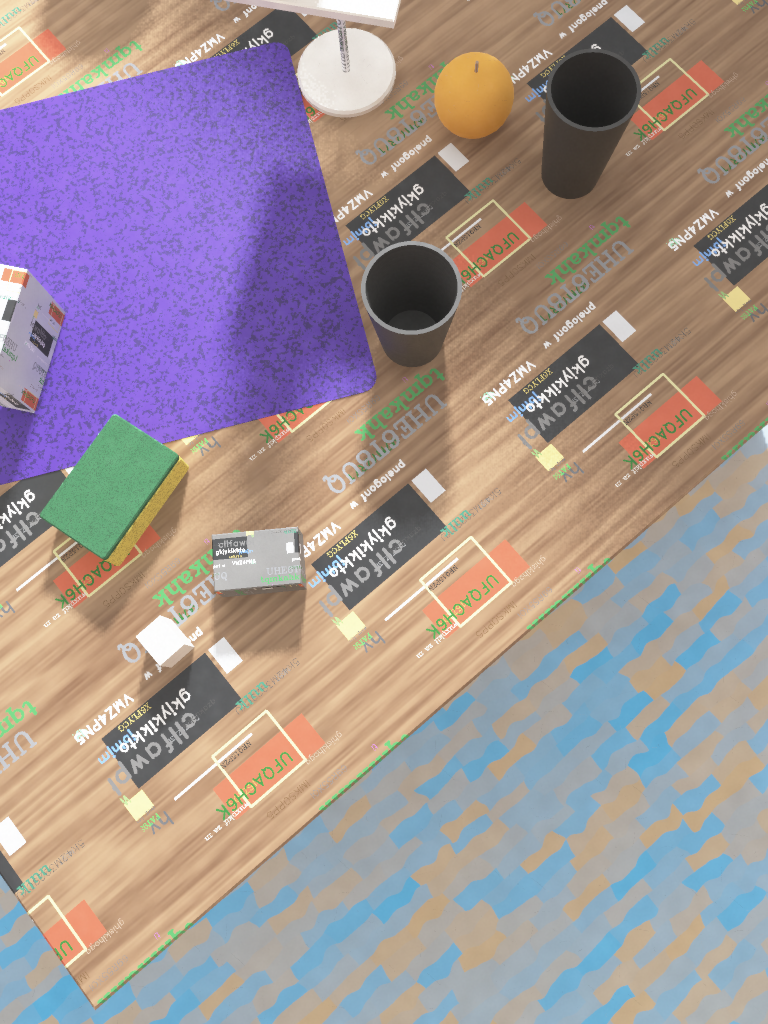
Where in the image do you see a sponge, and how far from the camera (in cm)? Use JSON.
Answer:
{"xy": [115, 490], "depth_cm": 65.9}

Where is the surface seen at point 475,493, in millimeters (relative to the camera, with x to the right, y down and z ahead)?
(68, -14, 686)

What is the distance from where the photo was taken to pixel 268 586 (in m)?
0.645

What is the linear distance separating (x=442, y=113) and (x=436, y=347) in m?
0.194

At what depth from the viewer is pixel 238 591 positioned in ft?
2.144

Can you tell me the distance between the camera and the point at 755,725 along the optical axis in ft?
4.109

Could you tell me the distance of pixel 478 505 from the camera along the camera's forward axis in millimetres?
684

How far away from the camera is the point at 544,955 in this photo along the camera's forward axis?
1.201 meters

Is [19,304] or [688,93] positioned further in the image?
[688,93]

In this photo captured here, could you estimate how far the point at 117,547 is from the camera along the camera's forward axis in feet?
2.159

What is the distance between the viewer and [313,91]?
0.754 m

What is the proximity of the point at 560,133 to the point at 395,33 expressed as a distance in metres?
0.214

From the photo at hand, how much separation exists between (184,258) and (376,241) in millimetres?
154

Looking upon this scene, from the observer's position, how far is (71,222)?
2.443 feet

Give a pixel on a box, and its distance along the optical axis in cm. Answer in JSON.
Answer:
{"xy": [258, 562], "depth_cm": 64.8}

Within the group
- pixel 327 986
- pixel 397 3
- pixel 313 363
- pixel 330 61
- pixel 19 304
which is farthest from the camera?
pixel 327 986

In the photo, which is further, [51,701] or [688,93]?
[688,93]

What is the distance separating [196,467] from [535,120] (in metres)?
0.394

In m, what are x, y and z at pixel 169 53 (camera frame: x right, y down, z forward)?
(-0.181, -0.388, 0.776)
